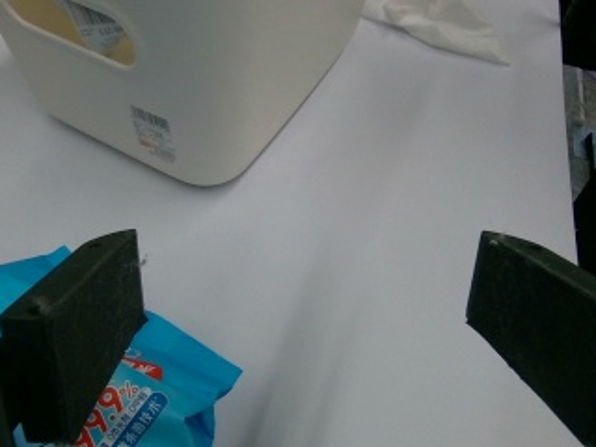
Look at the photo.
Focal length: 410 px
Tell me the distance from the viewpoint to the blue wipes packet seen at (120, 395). 0.141 metres
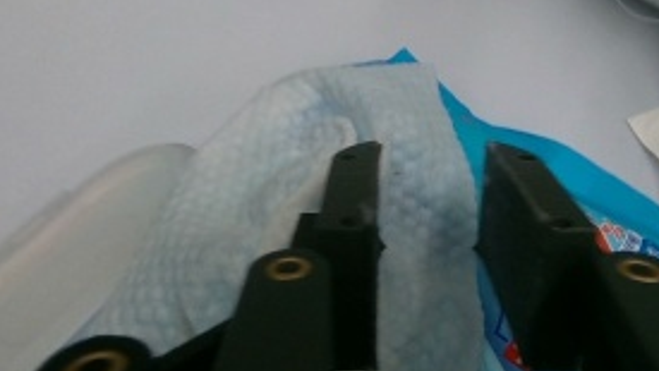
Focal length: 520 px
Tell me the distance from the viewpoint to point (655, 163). 0.185 metres
